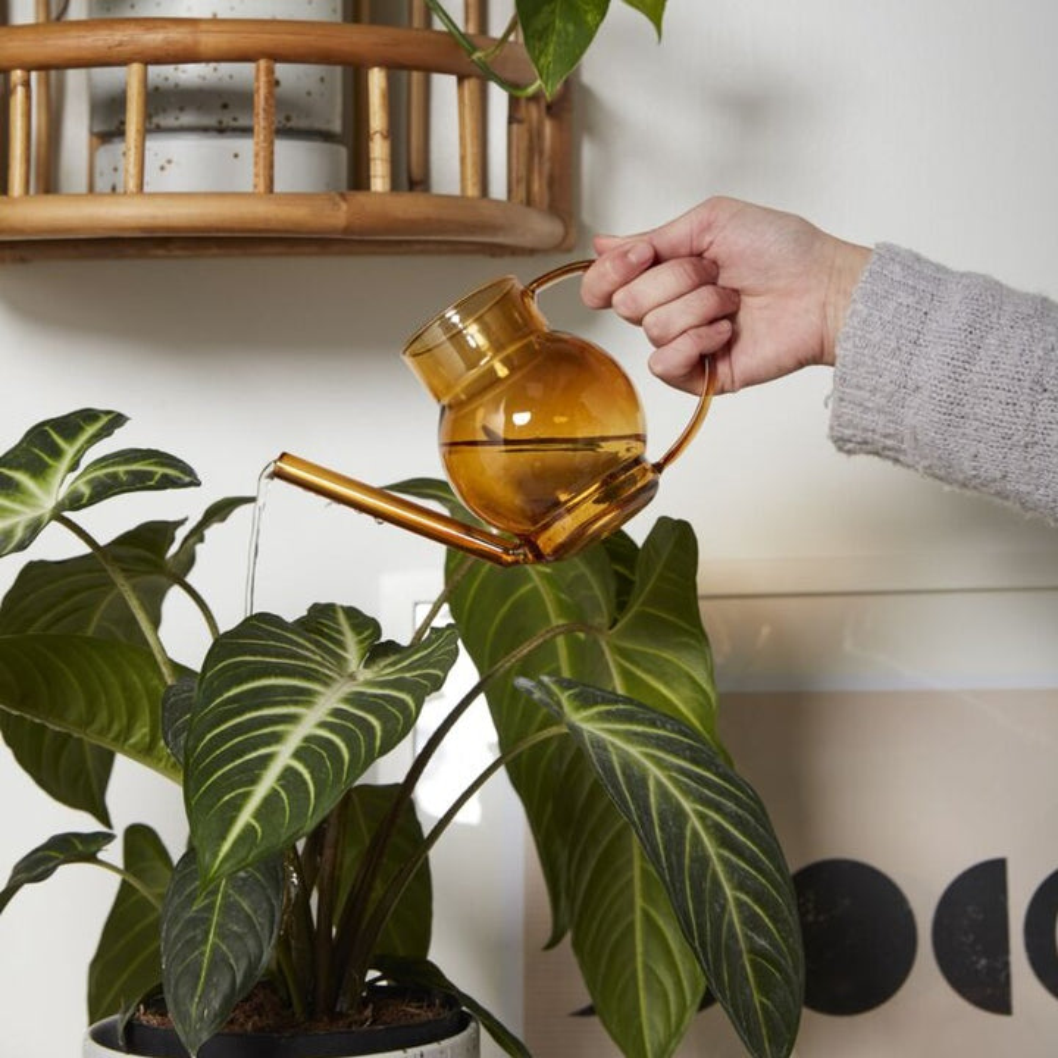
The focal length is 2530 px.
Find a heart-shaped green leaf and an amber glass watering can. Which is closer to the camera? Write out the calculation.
Heart-shaped green leaf: pixel (560, 775), depth ≈ 158.7 cm
Amber glass watering can: pixel (520, 432), depth ≈ 136.3 cm
Comparison: 136.3 < 158.7
Answer: amber glass watering can
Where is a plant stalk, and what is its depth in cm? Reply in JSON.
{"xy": [400, 803], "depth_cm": 151.2}
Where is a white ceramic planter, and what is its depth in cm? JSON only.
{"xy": [222, 162], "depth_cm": 168.0}
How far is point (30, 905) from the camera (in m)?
1.881
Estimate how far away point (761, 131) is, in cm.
184.7
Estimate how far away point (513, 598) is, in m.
1.619
